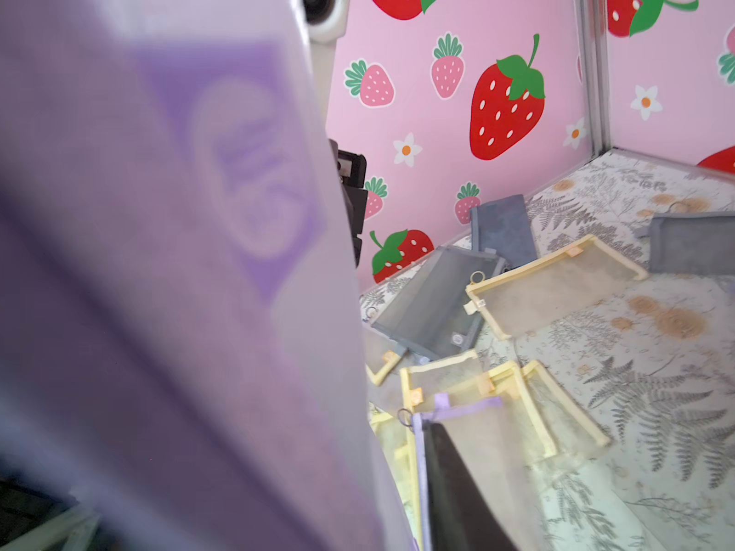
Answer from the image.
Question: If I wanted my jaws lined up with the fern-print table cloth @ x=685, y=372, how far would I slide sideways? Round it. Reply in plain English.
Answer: Seen from the wrist camera, the fern-print table cloth @ x=685, y=372 is offset from the fingertips by 0.33m to the right.

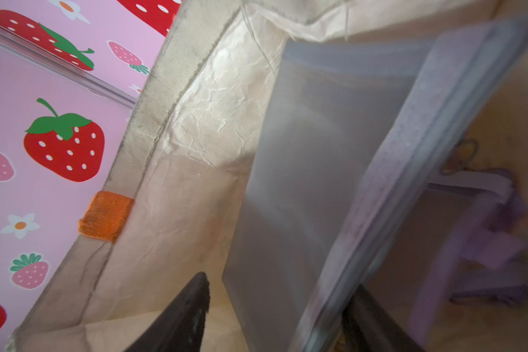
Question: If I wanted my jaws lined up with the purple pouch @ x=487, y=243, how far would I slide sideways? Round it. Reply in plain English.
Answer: Seen from the wrist camera, the purple pouch @ x=487, y=243 is offset from the fingertips by 0.12m to the right.

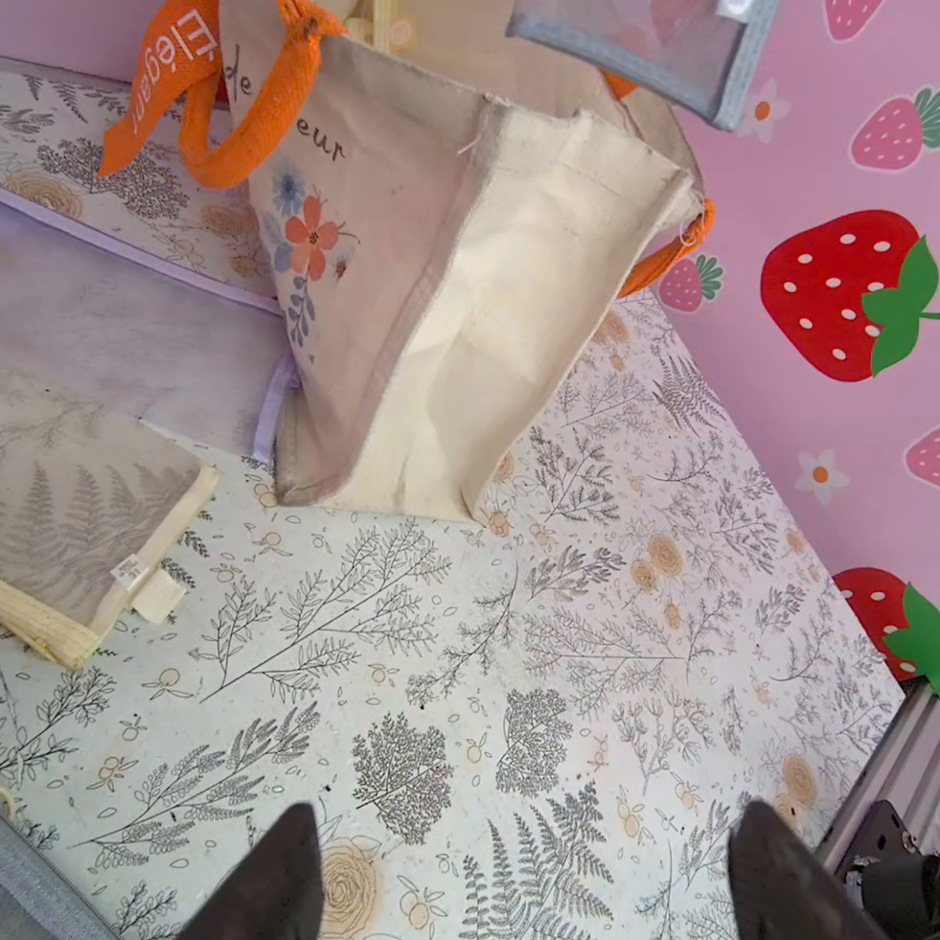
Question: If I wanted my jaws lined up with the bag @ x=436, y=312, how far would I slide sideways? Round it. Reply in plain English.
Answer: Seen from the wrist camera, the bag @ x=436, y=312 is offset from the fingertips by 0.05m to the left.

